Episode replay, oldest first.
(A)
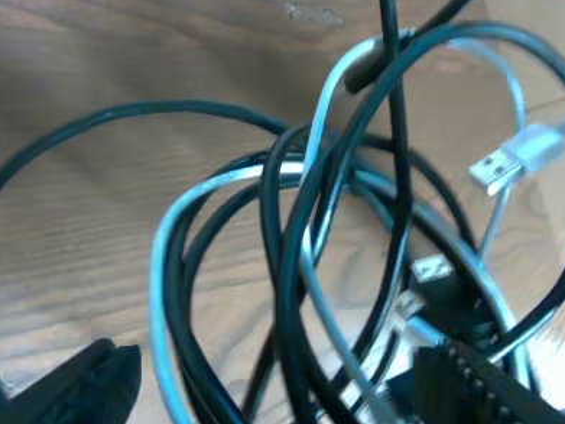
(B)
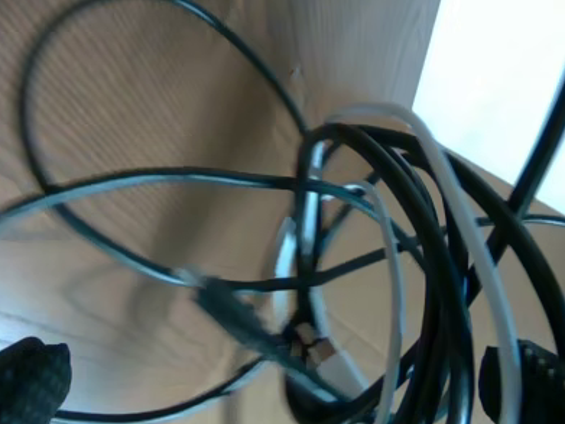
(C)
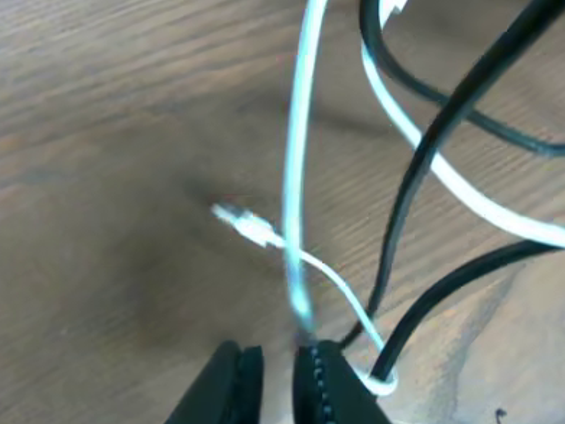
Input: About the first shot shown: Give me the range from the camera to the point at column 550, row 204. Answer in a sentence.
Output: That's 804 mm.
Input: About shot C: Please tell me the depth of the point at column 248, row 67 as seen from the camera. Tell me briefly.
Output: Approximately 291 mm.
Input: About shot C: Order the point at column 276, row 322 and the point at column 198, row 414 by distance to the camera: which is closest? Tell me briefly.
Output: The point at column 198, row 414, it seems.
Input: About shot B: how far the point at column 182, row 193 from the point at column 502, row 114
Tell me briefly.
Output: Approximately 595 mm.
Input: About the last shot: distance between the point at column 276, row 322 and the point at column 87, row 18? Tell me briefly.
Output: 227 mm or so.
